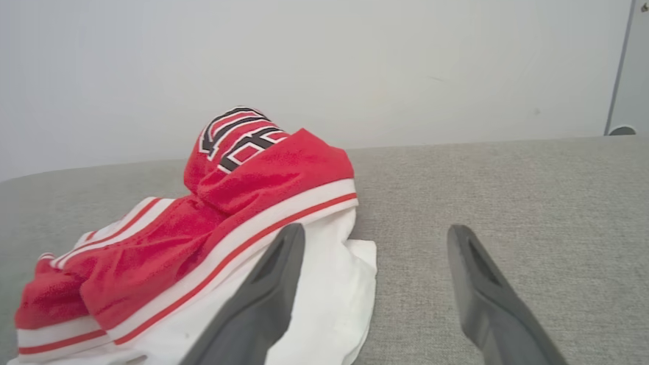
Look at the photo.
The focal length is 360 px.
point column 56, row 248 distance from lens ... 14 inches
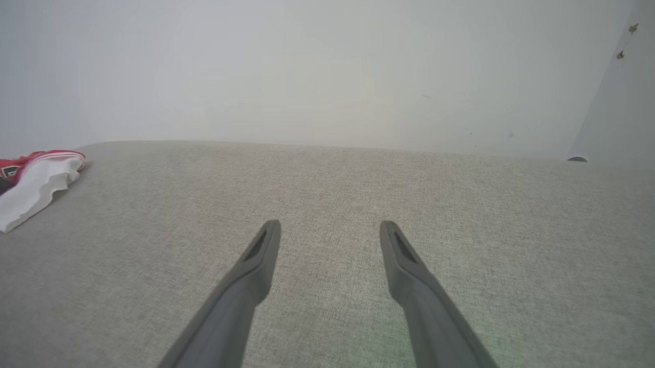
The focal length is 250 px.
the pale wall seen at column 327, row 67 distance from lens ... 18 inches
